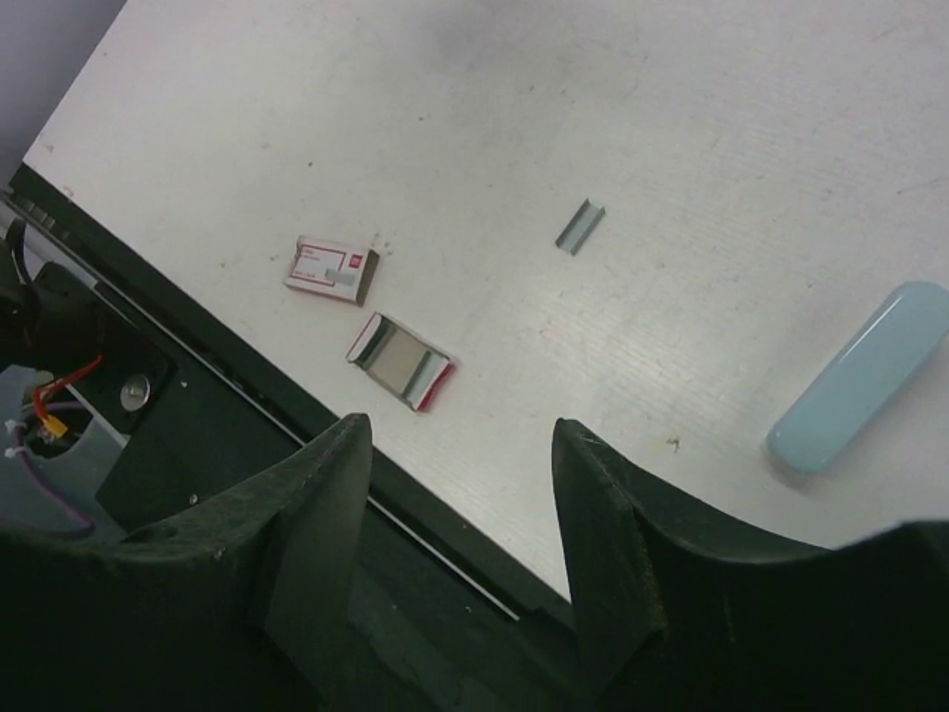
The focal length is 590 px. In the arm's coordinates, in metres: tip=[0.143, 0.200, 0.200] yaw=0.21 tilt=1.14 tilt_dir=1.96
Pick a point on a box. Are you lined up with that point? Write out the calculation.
Box: pixel (328, 267)
Where the gripper would land if it went straight down: (589, 467)
Offset right in the picture ≈ -0.176 m
Offset up in the picture ≈ 0.142 m
Picture right, in the arm's axes = (cos(yaw), sin(yaw)) = (cos(0.21), sin(0.21)) = (0.978, 0.208)
Picture up, in the arm's axes = (-sin(yaw), cos(yaw)) = (-0.208, 0.978)
Move = offset right · picture right + offset up · picture up = -0.176 · (0.978, 0.208) + 0.142 · (-0.208, 0.978) = (-0.202, 0.102) m
Goal = tip + move = (0.143, 0.200) + (-0.202, 0.102) = (-0.059, 0.302) m
Distance to move = √((-0.202)² + 0.102²) = 0.226 m
Lined up (within 0.02 m)? 0.226 ≥ 0.02, so no
